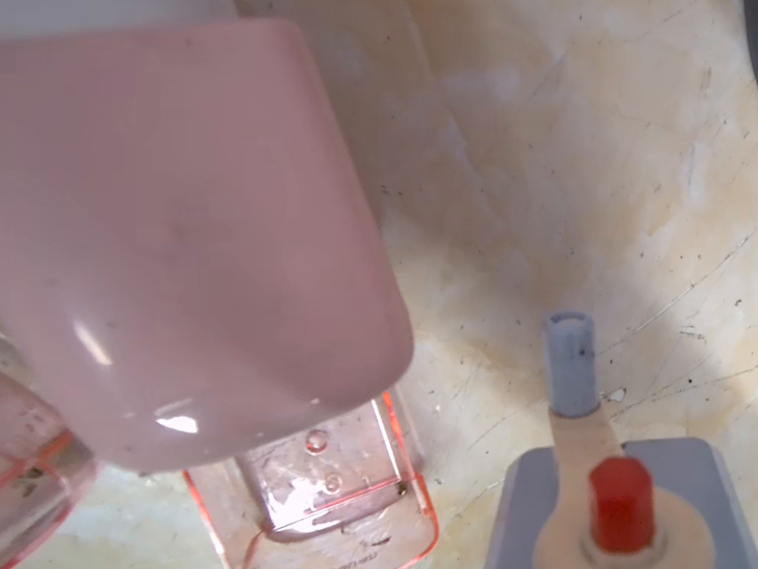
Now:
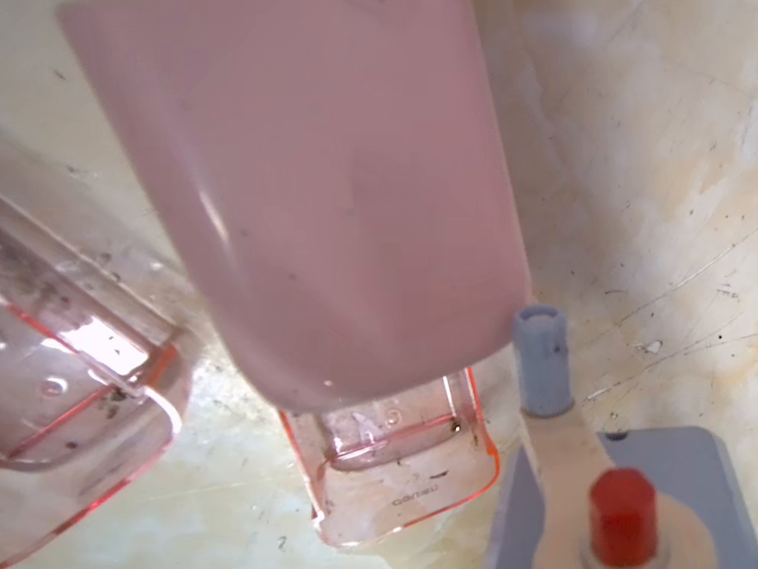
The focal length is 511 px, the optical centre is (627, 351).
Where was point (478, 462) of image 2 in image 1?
[421, 525]
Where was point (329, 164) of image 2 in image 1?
[146, 208]
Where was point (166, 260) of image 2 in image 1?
hidden
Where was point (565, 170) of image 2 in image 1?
[500, 220]
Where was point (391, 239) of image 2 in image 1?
[226, 282]
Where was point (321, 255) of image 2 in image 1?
[146, 302]
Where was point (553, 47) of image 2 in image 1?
[475, 103]
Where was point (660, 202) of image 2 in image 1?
[606, 246]
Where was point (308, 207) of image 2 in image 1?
[125, 253]
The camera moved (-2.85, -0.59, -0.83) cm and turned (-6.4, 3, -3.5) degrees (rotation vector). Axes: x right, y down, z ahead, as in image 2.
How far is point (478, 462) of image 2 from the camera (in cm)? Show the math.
In image 1: (421, 525)
Lens distortion: small, but non-square pixels can throw off triangulation
Depth by eye ≈ 18.4 cm
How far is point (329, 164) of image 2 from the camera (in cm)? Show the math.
In image 1: (146, 208)
Lens distortion: small, but non-square pixels can throw off triangulation
Depth by eye ≈ 7.7 cm
